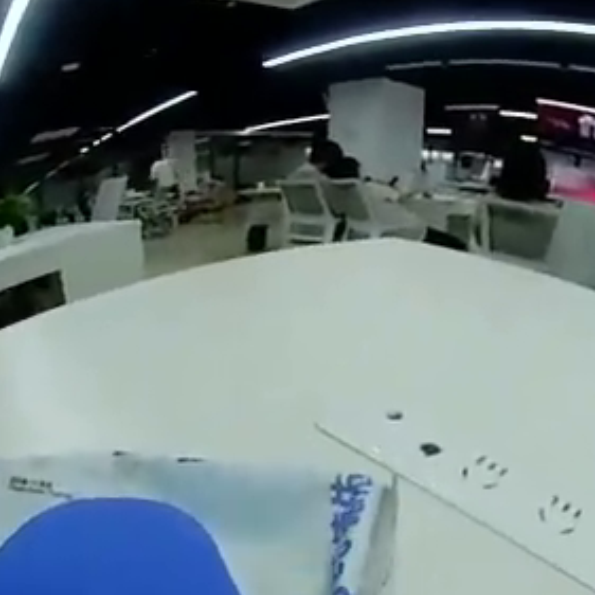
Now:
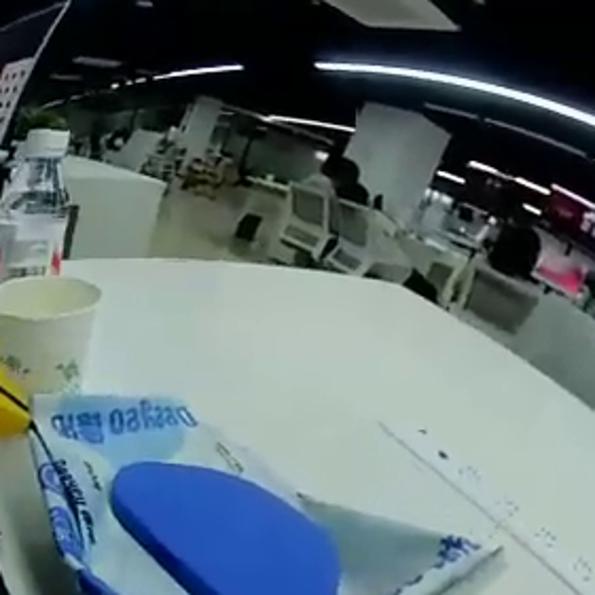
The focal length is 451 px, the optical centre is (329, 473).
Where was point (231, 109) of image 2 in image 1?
[206, 134]
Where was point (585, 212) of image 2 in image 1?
[579, 117]
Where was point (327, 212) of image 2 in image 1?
[323, 198]
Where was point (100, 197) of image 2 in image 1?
[81, 255]
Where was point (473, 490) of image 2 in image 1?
[486, 500]
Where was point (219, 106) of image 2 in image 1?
[193, 136]
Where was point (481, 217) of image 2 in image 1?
[482, 159]
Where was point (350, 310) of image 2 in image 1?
[316, 280]
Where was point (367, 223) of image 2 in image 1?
[363, 195]
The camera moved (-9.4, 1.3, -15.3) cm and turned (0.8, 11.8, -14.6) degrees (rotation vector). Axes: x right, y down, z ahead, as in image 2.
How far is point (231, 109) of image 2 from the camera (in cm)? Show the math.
In image 1: (206, 134)
Lens distortion: too large to triangulate
Depth by eye ~ 406.8 cm
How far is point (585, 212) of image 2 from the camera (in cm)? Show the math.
In image 1: (579, 117)
Lens distortion: too large to triangulate
Depth by eye ~ 250.8 cm
